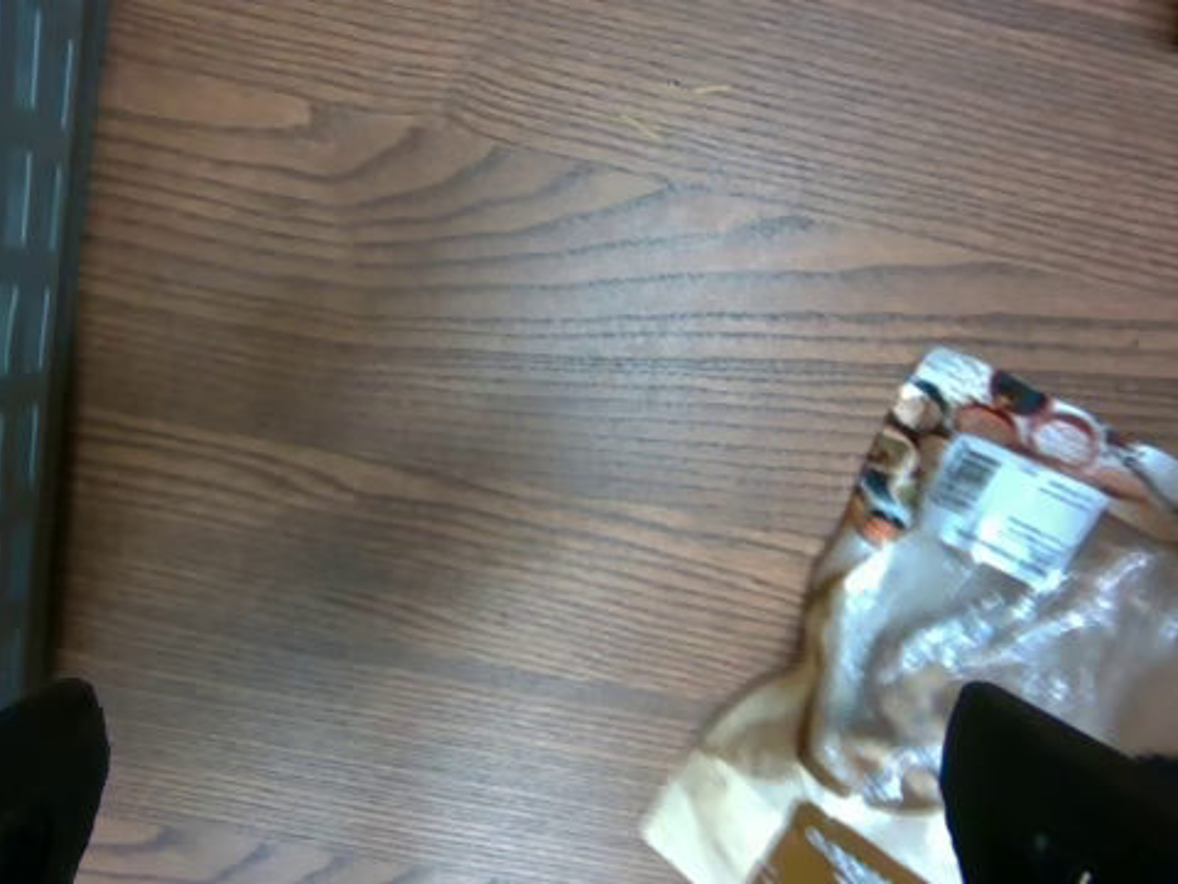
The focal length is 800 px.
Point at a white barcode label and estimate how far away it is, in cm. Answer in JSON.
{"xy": [1009, 511], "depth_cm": 31.3}
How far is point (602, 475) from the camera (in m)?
0.306
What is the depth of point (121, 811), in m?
0.317
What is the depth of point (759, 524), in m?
0.311
